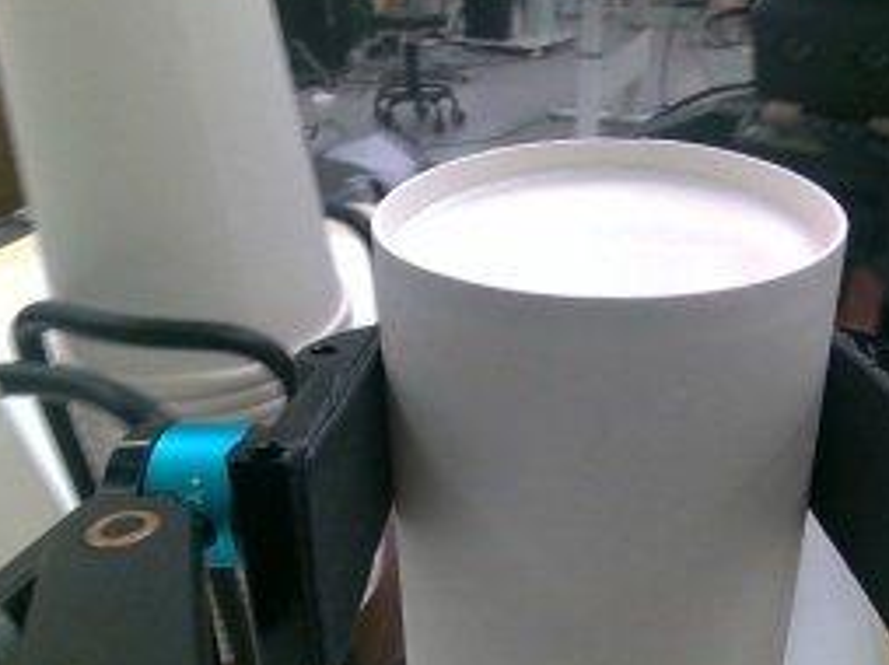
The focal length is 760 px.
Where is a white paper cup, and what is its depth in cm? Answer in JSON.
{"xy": [603, 390], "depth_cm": 7.2}
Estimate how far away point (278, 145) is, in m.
0.174
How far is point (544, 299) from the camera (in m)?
0.069
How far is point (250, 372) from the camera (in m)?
0.181
